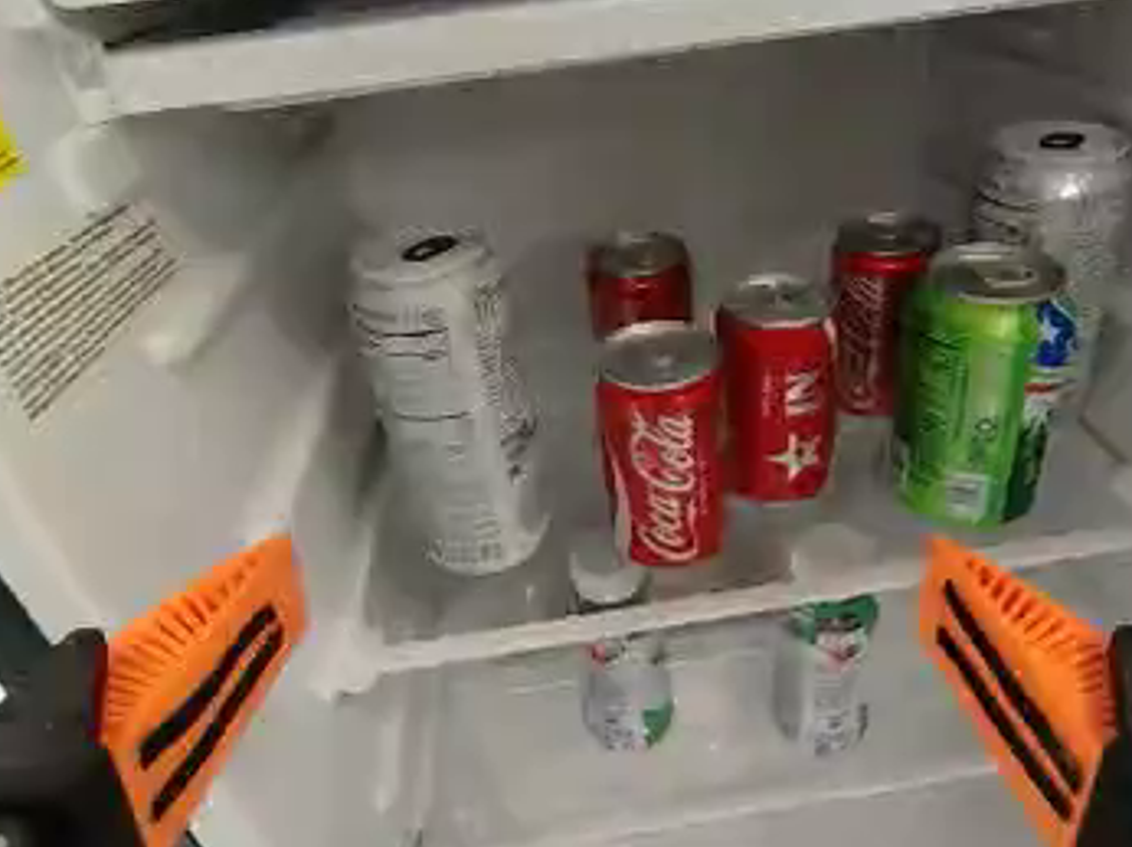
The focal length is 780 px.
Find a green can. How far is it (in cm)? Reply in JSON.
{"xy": [973, 390], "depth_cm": 31.8}
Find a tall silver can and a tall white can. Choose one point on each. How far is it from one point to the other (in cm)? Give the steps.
Tall silver can: at (1058, 194), depth ≈ 32.9 cm
Tall white can: at (449, 403), depth ≈ 31.5 cm
Difference across the image ≈ 26.9 cm
Depth difference = 32.9 − 31.5 = 1.4 cm
Straight-line distance = √(difference across the image² + depth difference²) = √(26.9² + 1.4²) = 26.9 cm
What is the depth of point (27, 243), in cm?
19.1
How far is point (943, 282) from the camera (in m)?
0.324
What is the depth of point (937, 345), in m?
0.323
